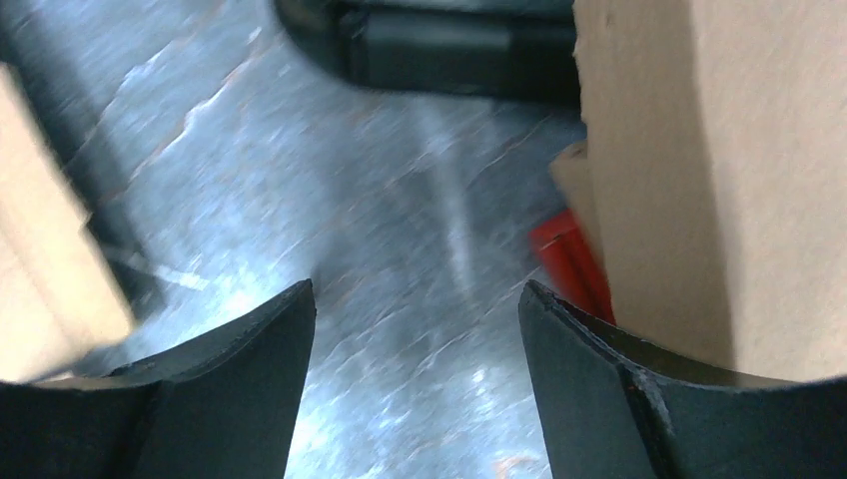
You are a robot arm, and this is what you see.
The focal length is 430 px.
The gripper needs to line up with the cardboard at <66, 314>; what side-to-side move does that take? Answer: Estimate: 12 centimetres left.
